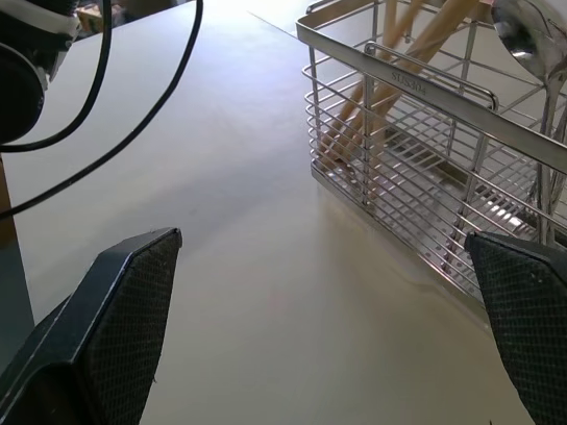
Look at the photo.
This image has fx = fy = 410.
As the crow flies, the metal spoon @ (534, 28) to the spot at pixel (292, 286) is 19.8 cm.
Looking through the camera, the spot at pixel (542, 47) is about 19.0 cm away.
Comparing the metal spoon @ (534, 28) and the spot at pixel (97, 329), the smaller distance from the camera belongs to the spot at pixel (97, 329).
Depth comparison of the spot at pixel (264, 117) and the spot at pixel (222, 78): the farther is the spot at pixel (222, 78).
